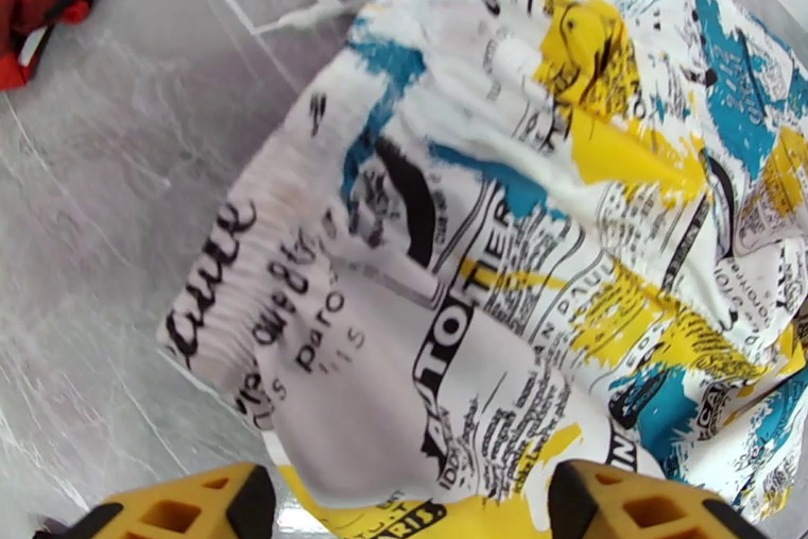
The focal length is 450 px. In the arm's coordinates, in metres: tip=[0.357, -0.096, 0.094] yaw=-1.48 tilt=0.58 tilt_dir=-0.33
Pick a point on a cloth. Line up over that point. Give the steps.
Cloth: at (529, 238)
Going straight down, the gripper lands at: (361, 394)
Offset right in the picture ~ 0.056 m
Offset up in the picture ~ 0.061 m
Picture right, in the arm's axes = (cos(yaw), sin(yaw)) = (cos(-1.48), sin(-1.48)) = (0.091, -0.996)
Picture up, in the arm's axes = (-sin(yaw), cos(yaw)) = (0.996, 0.091)
Move = offset right * picture right + offset up * picture up = 0.056 * (0.091, -0.996) + 0.061 * (0.996, 0.091) = (0.066, -0.050) m
New position = tip + move = (0.357, -0.096) + (0.066, -0.050) = (0.423, -0.146) m
Distance to move = sqrt(0.066**2 + (-0.050)**2) = 0.083 m
Already lined up (within 0.02 m)? 0.083 >= 0.02, so no
